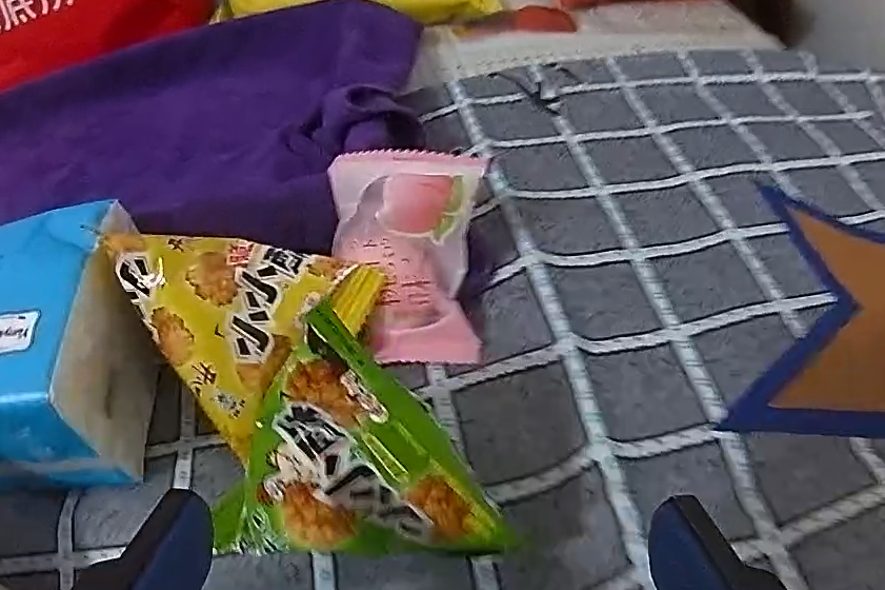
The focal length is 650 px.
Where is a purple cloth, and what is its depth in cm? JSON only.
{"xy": [165, 128], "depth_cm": 33.3}
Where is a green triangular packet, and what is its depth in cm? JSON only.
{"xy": [354, 465], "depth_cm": 14.5}
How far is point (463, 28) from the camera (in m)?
0.383
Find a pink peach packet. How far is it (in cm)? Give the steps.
Pixel: (405, 233)
Edges: (403, 360), (407, 151)
Apparent size = √((407 - 403)² + (360 - 151)²) = 209 px
Actual size ≈ 6.7 cm
Depth = focal length · actual size / apparent size = 650 · 6.7 / 209 = 20.8 cm
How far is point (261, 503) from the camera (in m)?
0.152
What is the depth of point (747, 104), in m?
0.292
